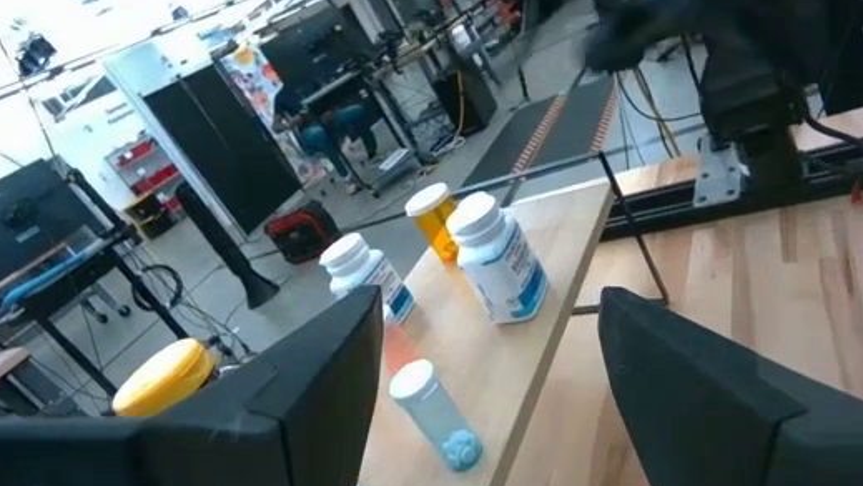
Input: Comparing the white cap seen at 426,200 with the yellow cap seen at 175,373, which one lies closer to the fingertips of the gripper?
Output: The yellow cap
Input: gripper goes 10 cm forward, fingertips past the white bottle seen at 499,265? True or false?
Output: False
Input: Moving left or right — which one takes the gripper toward the white bottle?
Output: Right
Input: For the white bottle to reach the yellow cap seen at 175,373, which vertical direction in the image does it need to move?
Output: Down
